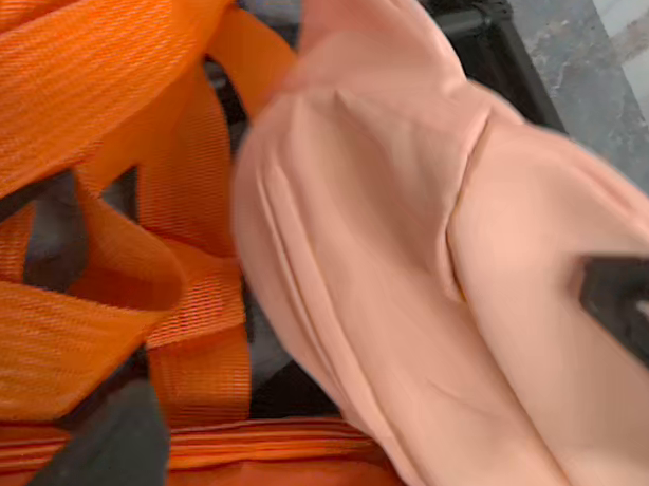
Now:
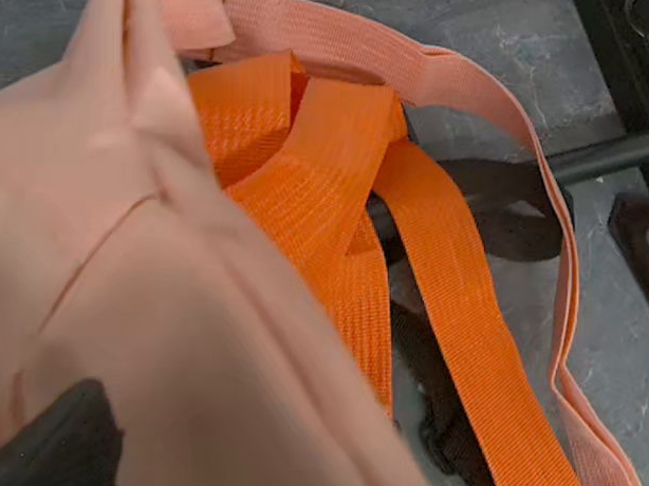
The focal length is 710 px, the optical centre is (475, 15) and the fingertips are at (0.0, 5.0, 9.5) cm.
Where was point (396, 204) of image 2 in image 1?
[234, 69]
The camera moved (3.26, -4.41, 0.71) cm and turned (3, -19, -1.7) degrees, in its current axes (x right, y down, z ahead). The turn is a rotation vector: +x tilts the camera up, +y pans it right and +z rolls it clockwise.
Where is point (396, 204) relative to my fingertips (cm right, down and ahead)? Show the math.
Match in image 1: (234, 69)
Lens distortion: small
Without the rotation = (234, 69) rotated by (-3, 19, 1.7) degrees = (476, 100)
Shift in y = 100 - 204 = -104 px
Pixels from centre = 100 - 15 = 85 px
Depth = (focal length · move down - pixels from centre · move ahead) / shift = (710 · (-4.41) - 85 · 0.71) / (-104) = (-3131.1 - 60.35) / (-104) = -3191.45 / (-104) = 30.7 cm
Right of the camera ≈ -3.4 cm
Down from the camera ≈ 7.7 cm
From the fingertips = (right, down, depth) - fingertips = (-3.4, 7.7, 30.7) - (0.0, 5.0, 9.5) = (-3.4, 2.7, 21.2) cm
Would the fingertips close on that exact spot? no
